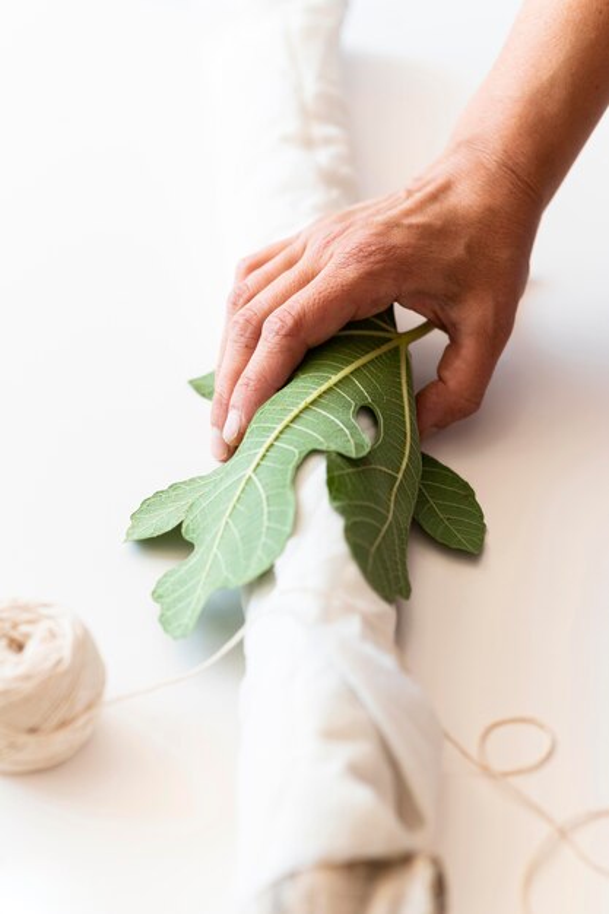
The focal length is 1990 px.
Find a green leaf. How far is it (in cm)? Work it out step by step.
Position in the image: (270, 462)
Opposite edges: (159, 605), (425, 330)
Span in pixels = √((425 - 159)² + (605 - 330)²) = 383 px
Physical span ≈ 17.5 cm
Depth = focal length × physical span / span in pixels = 1990 × 17.5 / 383 = 90.9 cm
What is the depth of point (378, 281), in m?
0.997
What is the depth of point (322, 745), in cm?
78.3
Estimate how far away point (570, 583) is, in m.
0.925
